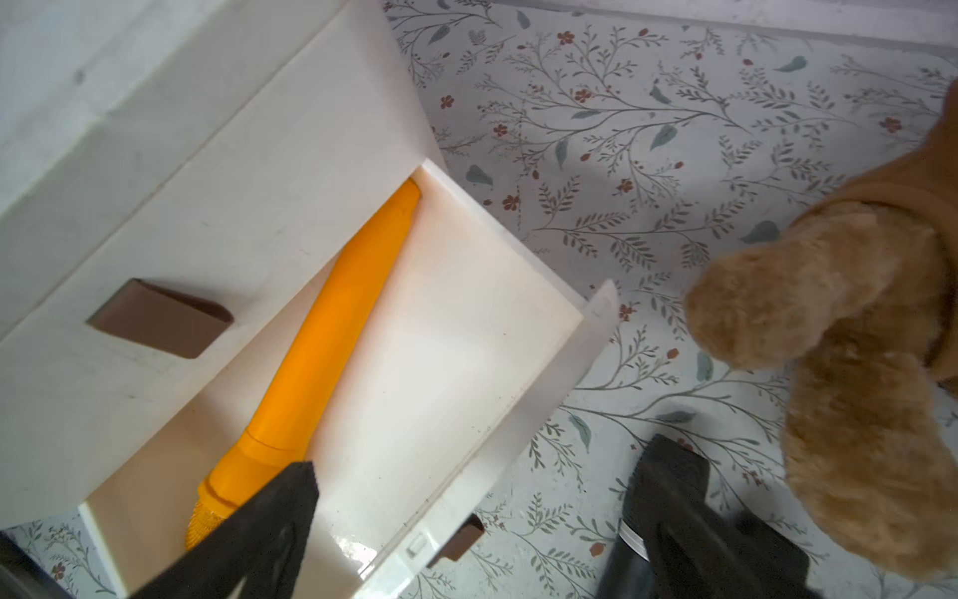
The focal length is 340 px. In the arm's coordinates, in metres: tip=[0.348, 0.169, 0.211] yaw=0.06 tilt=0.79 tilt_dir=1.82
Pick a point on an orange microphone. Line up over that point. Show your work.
Orange microphone: at (331, 331)
Spot straight below the gripper: (498, 460)
Error right in the picture: about -0.105 m
Error up in the picture: about 0.060 m
Picture right, in the arm's axes = (cos(yaw), sin(yaw)) = (cos(0.06), sin(0.06)) = (0.998, 0.060)
Picture up, in the arm's axes = (-sin(yaw), cos(yaw)) = (-0.060, 0.998)
Move = error right * picture right + error up * picture up = -0.105 * (0.998, 0.060) + 0.060 * (-0.060, 0.998) = (-0.108, 0.054) m
Target = tip + move = (0.348, 0.169) + (-0.108, 0.054) = (0.240, 0.223) m
Distance to move = sqrt((-0.108)^2 + 0.054^2) = 0.121 m
Lined up already (within 0.02 m)? 0.121 >= 0.02, so no
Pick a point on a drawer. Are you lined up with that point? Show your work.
Drawer: at (466, 337)
Spot straight below the gripper: (498, 460)
Error right in the picture: about -0.027 m
Error up in the picture: about 0.062 m
Picture right, in the arm's axes = (cos(yaw), sin(yaw)) = (cos(0.06), sin(0.06)) = (0.998, 0.060)
Picture up, in the arm's axes = (-sin(yaw), cos(yaw)) = (-0.060, 0.998)
Move = error right * picture right + error up * picture up = -0.027 * (0.998, 0.060) + 0.062 * (-0.060, 0.998) = (-0.031, 0.060) m
Target = tip + move = (0.348, 0.169) + (-0.031, 0.060) = (0.317, 0.229) m
Distance to move = sqrt((-0.031)^2 + 0.060^2) = 0.068 m
Lined up (within 0.02 m)? 0.068 >= 0.02, so no
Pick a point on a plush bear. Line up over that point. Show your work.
Plush bear: at (855, 337)
Spot straight below the gripper: (498, 460)
Error right in the picture: about 0.207 m
Error up in the picture: about 0.059 m
Picture right, in the arm's axes = (cos(yaw), sin(yaw)) = (cos(0.06), sin(0.06)) = (0.998, 0.060)
Picture up, in the arm's axes = (-sin(yaw), cos(yaw)) = (-0.060, 0.998)
Move = error right * picture right + error up * picture up = 0.207 * (0.998, 0.060) + 0.059 * (-0.060, 0.998) = (0.203, 0.071) m
Target = tip + move = (0.348, 0.169) + (0.203, 0.071) = (0.551, 0.240) m
Distance to move = sqrt(0.203^2 + 0.071^2) = 0.215 m
Lined up already (within 0.02 m)? 0.215 >= 0.02, so no
